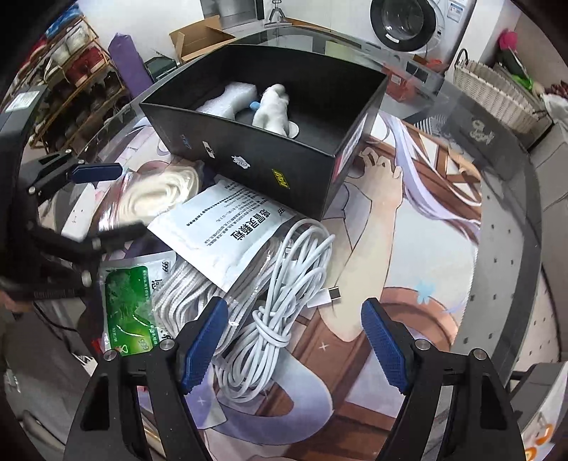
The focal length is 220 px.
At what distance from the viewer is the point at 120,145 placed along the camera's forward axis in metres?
0.205

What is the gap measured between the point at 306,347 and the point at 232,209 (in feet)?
0.352

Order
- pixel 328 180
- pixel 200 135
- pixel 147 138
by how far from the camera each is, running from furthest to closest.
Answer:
1. pixel 147 138
2. pixel 200 135
3. pixel 328 180

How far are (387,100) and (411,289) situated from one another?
1135 mm

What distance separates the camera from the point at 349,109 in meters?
0.176

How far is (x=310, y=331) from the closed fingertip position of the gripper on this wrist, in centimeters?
2.6

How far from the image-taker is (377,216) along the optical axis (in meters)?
0.166

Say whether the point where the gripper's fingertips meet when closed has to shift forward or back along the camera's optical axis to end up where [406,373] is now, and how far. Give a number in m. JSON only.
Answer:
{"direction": "back", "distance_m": 0.070}

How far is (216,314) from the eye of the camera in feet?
0.305

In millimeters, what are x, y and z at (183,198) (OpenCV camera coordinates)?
(-88, -37, 154)

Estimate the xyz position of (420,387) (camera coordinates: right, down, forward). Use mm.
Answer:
(40, 45, 49)

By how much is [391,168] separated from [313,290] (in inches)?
5.38

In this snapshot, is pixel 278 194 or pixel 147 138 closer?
pixel 278 194

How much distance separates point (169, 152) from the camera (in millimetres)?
193

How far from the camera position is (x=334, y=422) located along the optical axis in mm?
118

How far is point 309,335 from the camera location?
0.140 m

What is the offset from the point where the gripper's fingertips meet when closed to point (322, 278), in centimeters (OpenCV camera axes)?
(1.7, -1.5, 0.9)

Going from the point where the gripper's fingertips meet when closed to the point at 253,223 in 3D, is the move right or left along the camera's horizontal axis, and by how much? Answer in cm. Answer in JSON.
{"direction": "left", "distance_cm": 2.8}

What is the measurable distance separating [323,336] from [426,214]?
0.446ft

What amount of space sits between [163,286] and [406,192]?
210mm

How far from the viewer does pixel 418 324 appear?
13.9 centimetres

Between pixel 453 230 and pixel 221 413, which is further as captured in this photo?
pixel 453 230

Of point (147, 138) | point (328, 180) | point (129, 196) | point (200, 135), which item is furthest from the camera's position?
point (147, 138)

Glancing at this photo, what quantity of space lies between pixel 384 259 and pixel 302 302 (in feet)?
0.237

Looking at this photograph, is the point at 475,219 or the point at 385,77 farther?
the point at 475,219

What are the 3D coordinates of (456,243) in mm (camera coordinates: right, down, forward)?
(148, -2, 158)

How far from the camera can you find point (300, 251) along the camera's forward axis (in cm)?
13.6
